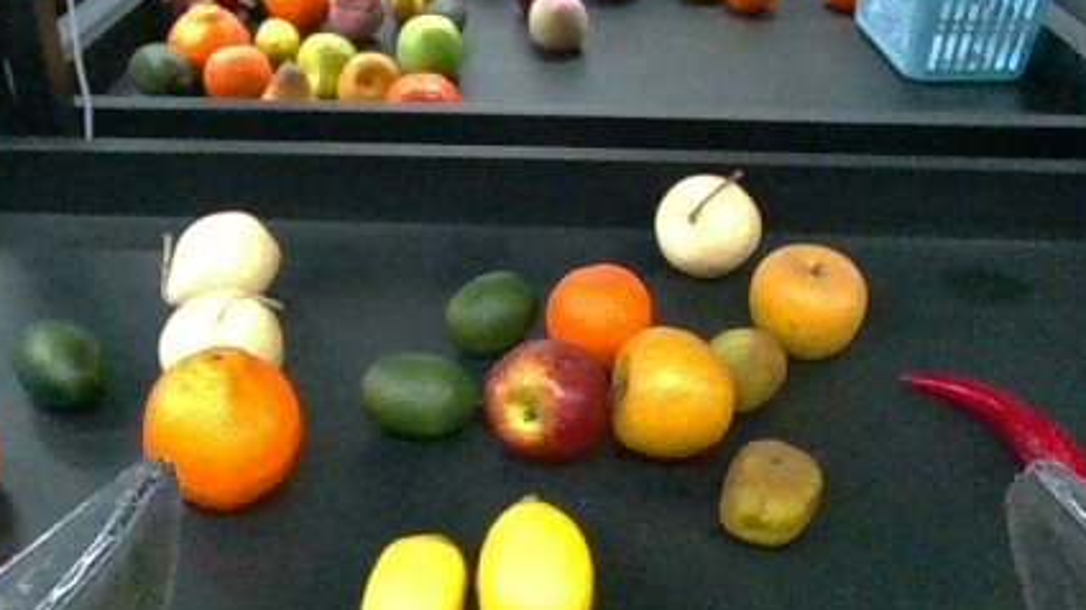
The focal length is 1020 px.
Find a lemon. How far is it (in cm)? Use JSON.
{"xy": [535, 575], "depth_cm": 54.0}
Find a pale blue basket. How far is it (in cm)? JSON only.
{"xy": [954, 3], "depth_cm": 134.8}
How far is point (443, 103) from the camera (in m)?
1.100
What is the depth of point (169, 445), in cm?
61.5
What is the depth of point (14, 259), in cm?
91.9
